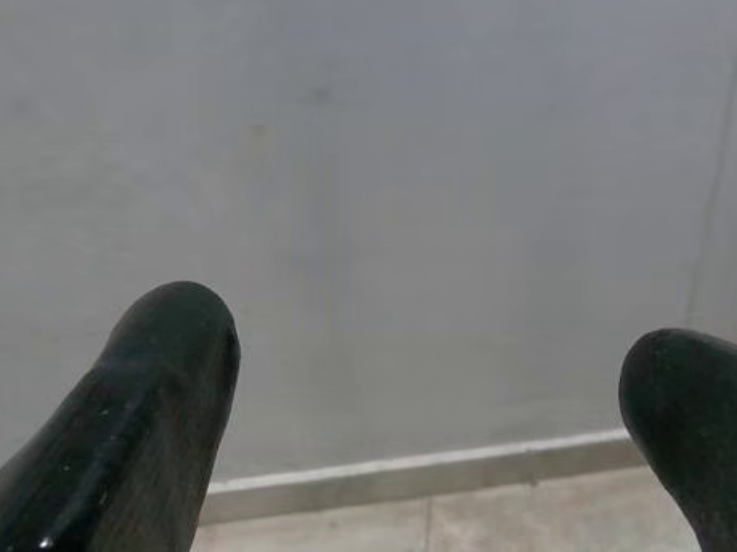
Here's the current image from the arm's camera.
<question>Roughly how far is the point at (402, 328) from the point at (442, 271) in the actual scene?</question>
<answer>They're about 3.9 in apart.</answer>
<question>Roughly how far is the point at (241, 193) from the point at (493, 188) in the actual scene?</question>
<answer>They're about 12.0 in apart.</answer>
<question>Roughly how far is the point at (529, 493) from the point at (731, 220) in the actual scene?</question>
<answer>They're about 20.5 in apart.</answer>
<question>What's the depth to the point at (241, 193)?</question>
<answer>The depth is 31.4 in.</answer>
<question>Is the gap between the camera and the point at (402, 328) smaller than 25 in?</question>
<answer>No.</answer>
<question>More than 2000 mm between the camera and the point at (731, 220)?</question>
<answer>No.</answer>
